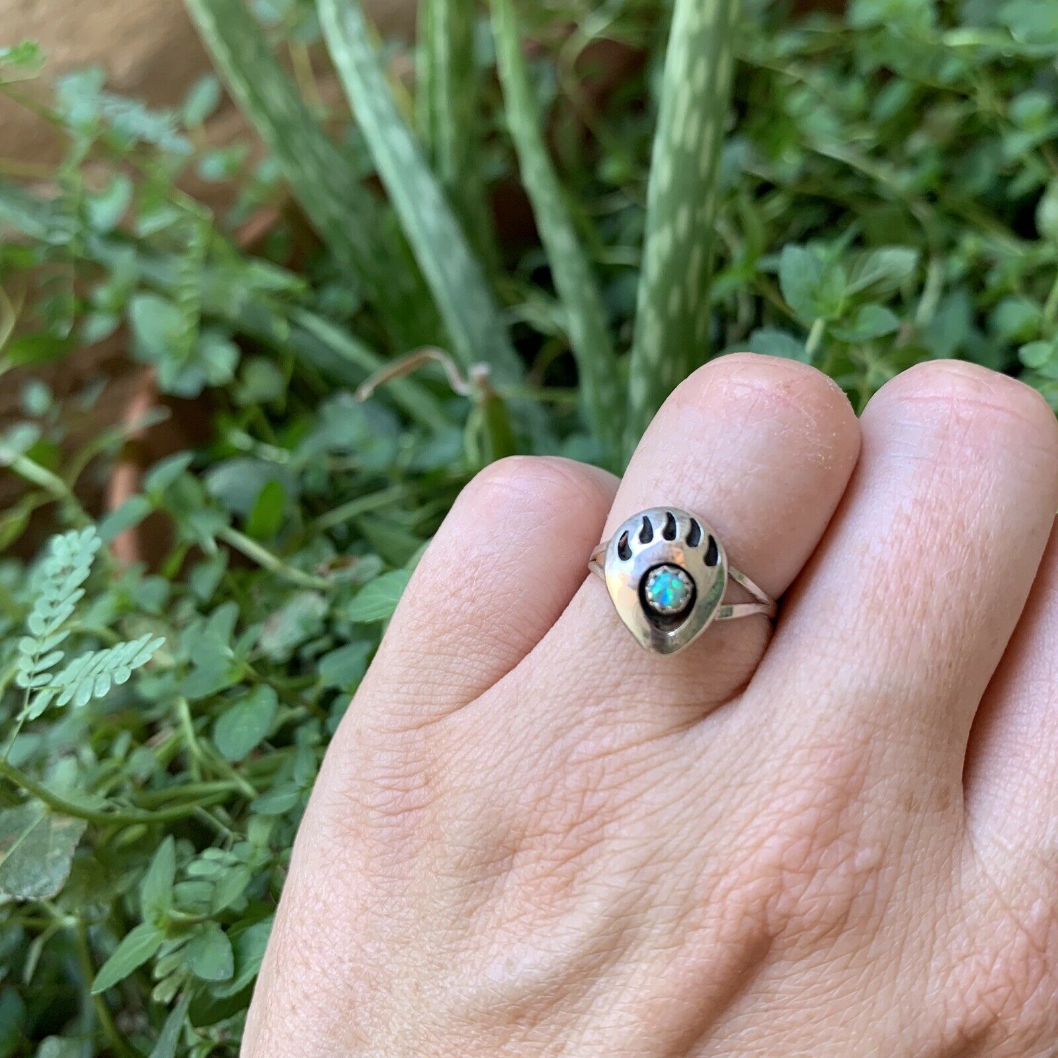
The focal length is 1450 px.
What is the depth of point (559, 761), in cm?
17.8
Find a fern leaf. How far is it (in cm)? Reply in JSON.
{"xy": [55, 606], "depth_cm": 19.9}
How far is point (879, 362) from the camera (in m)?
0.23
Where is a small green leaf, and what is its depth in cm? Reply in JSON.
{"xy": [159, 883], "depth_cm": 20.4}
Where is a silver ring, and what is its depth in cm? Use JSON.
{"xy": [671, 579], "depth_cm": 16.7}
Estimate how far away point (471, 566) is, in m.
0.19
